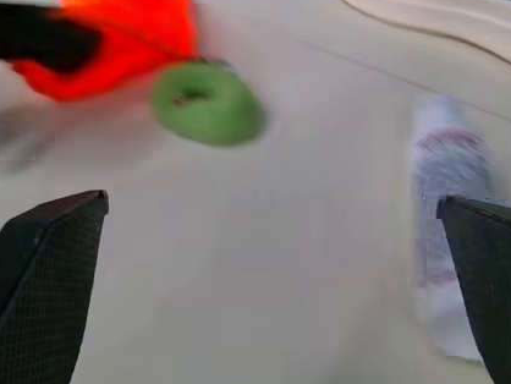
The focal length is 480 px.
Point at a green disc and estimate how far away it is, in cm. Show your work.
Location: (202, 100)
Edges: (152, 103), (259, 103)
Apparent size = 259 - 152 = 107 px
True size ≈ 6.4 cm
Depth = focal length * true size / apparent size = 480 * 6.4 / 107 = 28.7 cm
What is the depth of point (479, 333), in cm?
8.3
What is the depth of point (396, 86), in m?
0.31
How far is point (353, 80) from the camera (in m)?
0.32
